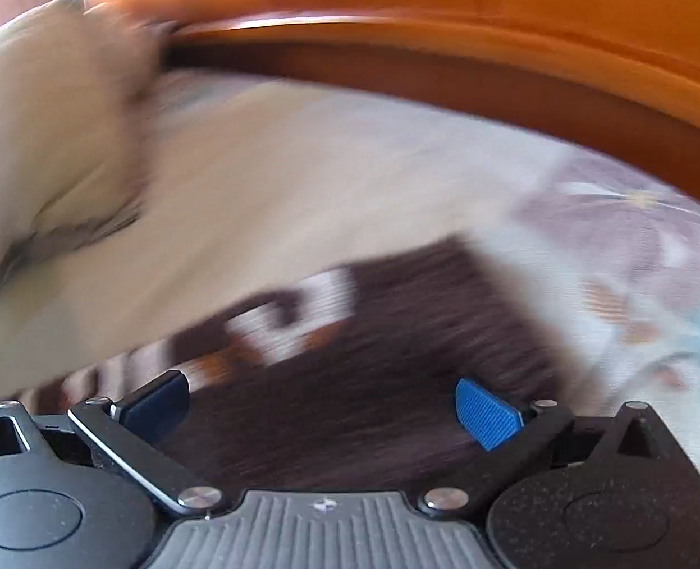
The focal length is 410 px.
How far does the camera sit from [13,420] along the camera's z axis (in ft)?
0.21

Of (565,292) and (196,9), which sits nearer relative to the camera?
(565,292)

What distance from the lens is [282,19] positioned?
421 millimetres

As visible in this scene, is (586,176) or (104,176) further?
(104,176)

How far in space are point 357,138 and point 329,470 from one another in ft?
0.85

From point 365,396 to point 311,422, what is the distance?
24mm

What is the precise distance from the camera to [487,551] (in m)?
0.05

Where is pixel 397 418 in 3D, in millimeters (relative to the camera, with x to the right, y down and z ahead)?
(18, 50, 149)

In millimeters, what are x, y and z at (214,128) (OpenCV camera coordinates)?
(-148, -173, 423)

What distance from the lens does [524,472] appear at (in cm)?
7.1

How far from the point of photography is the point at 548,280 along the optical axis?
0.18m

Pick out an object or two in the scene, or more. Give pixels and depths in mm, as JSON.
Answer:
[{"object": "pale floral sheet", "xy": [676, 288], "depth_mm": 155}]

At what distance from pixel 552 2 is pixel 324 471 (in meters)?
0.30

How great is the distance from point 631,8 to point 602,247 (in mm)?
150

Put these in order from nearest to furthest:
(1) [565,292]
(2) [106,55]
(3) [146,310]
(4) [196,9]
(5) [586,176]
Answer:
(1) [565,292] < (5) [586,176] < (3) [146,310] < (2) [106,55] < (4) [196,9]

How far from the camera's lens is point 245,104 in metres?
0.45

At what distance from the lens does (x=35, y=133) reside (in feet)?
0.96

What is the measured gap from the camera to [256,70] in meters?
0.55
